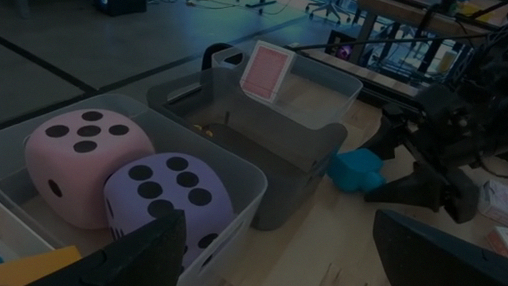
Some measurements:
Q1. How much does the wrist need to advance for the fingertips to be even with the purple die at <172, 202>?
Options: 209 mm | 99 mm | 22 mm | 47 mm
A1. 99 mm

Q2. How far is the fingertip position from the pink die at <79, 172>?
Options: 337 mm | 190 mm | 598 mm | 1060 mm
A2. 190 mm

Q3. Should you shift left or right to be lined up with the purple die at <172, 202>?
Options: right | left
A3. left

